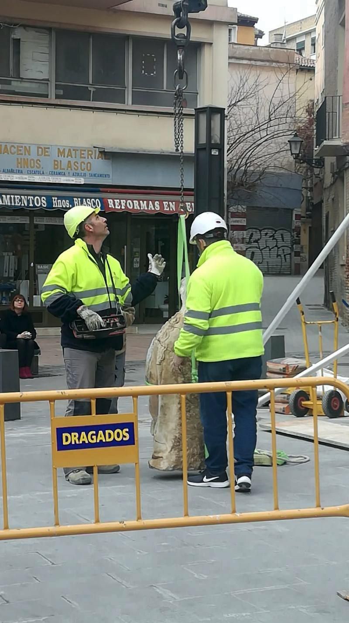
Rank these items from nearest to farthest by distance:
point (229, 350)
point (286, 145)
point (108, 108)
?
point (229, 350), point (108, 108), point (286, 145)

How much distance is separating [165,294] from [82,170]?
3.81 m

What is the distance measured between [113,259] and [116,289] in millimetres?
256

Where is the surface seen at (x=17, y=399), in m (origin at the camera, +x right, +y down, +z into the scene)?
(-0.72, 0.40, 4.06)

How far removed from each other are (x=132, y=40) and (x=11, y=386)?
13340 millimetres

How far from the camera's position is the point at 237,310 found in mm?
5824

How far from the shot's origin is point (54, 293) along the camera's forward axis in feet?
20.2

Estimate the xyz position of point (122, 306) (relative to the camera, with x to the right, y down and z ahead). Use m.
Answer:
(-0.39, -0.04, 6.56)

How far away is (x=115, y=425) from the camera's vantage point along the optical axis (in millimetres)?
4293

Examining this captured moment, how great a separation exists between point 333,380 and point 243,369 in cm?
146

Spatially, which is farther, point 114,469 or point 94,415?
point 114,469

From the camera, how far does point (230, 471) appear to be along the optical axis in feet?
15.3

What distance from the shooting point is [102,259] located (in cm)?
641

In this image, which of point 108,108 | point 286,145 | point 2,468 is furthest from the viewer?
point 286,145

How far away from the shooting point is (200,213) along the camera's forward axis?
7.20 meters

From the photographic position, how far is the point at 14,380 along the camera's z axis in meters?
9.17

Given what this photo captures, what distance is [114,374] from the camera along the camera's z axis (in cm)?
656

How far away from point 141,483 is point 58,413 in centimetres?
288

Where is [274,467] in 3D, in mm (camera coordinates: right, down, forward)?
(513, 802, 4551)

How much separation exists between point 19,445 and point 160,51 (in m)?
15.0

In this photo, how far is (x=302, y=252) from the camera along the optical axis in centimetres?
4103

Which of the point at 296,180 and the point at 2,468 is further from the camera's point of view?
the point at 296,180

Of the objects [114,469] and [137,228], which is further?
[137,228]
